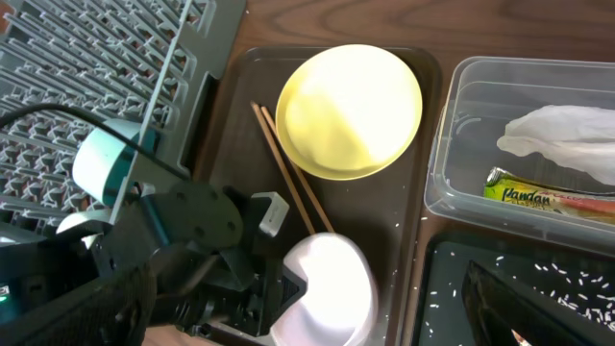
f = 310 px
Query: In which lateral direction, left or right, does the yellow plate at x=349, y=110 sit relative to the gripper?
Result: For the yellow plate at x=349, y=110, it's right.
Query: Tell me the along-axis distance from the gripper's tips to the yellow plate at x=349, y=110. (in m)
Result: 0.336 m more.
